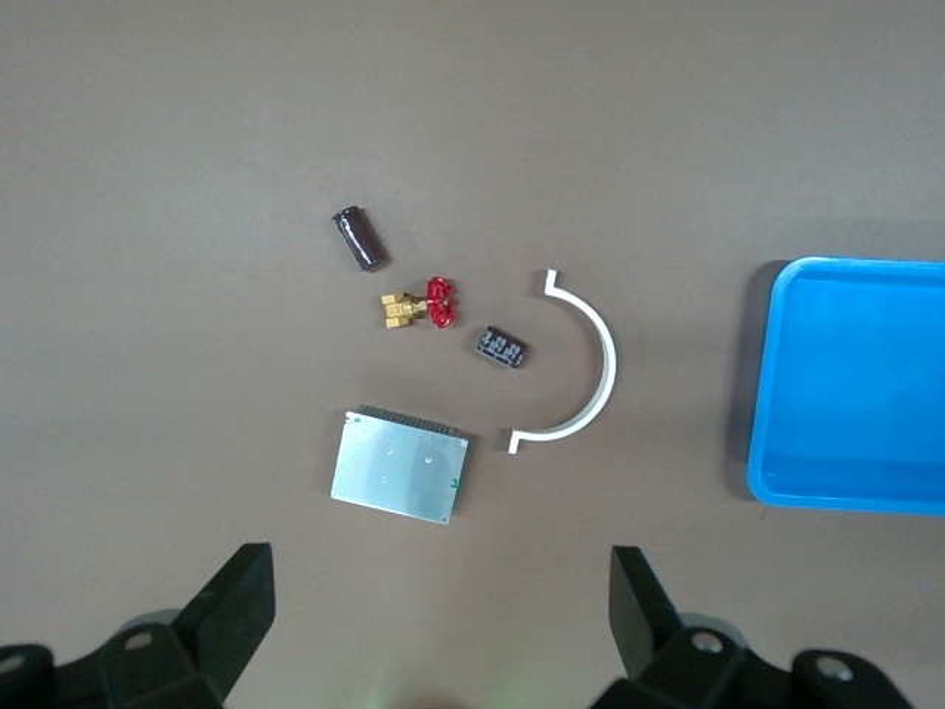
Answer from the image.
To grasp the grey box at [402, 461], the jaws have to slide left.
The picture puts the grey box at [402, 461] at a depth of 599 millimetres.
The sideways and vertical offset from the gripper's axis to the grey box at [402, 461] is 69 millimetres to the left and 81 millimetres down.
